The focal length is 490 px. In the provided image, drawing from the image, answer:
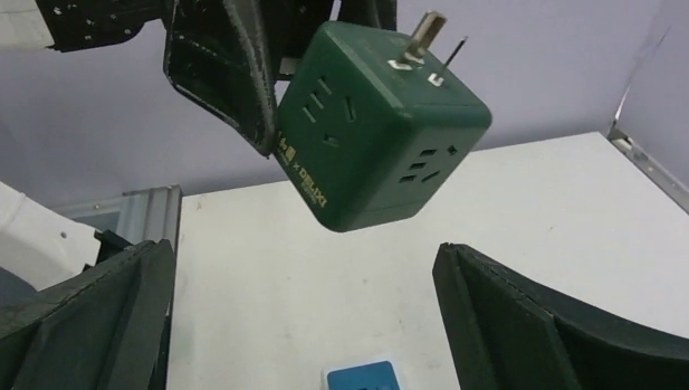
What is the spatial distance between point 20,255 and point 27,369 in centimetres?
41.5

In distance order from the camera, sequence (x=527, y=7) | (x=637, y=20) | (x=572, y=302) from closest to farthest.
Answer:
(x=572, y=302) → (x=527, y=7) → (x=637, y=20)

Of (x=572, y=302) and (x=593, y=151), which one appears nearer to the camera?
(x=572, y=302)

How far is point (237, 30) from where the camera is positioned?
18.5 cm

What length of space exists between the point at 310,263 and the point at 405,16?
365mm

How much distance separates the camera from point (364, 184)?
16.5 cm

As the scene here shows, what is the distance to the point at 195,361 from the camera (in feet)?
1.758

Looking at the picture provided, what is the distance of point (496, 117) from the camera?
32.62 inches

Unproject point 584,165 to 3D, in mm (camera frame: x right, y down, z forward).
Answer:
(376, -46, 784)

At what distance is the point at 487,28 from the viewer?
719 mm

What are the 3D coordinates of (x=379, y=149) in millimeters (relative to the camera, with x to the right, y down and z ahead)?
(11, -15, 157)

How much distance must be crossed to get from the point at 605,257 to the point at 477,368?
60.3cm

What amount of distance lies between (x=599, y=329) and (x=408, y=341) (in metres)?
0.488

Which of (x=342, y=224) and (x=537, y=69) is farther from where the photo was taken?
(x=537, y=69)

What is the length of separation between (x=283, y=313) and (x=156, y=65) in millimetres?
374

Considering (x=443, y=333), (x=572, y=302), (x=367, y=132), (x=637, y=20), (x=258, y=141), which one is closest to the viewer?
(x=572, y=302)

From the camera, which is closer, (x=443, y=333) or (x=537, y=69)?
(x=443, y=333)

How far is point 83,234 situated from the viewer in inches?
17.82

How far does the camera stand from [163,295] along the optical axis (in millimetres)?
142

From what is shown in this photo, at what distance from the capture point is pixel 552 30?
74.4 centimetres

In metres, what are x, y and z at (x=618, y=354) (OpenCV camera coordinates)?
(0.037, 0.022, 0.069)

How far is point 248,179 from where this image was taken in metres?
0.800

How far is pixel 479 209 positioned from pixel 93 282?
0.660m
